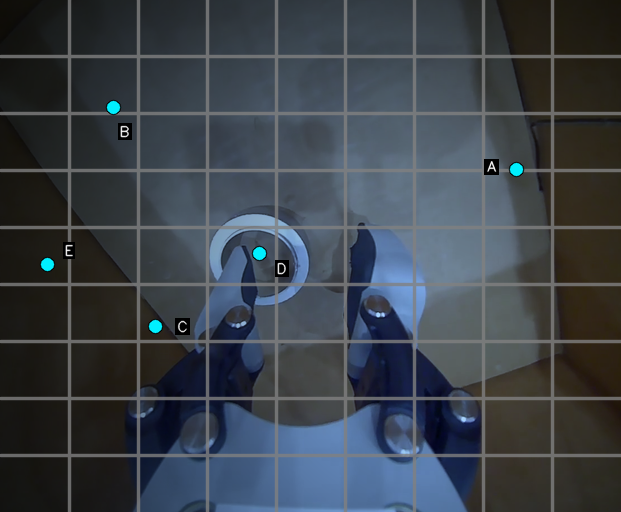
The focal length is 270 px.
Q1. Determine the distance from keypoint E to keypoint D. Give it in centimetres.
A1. ~9.4 centimetres.

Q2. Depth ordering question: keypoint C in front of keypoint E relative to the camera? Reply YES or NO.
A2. NO.

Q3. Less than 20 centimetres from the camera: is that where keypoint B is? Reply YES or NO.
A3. YES.

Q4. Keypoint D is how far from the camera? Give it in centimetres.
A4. ~13.6 centimetres.

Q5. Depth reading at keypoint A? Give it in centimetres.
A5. ~11.5 centimetres.

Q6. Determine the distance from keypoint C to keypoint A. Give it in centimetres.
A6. ~20.7 centimetres.

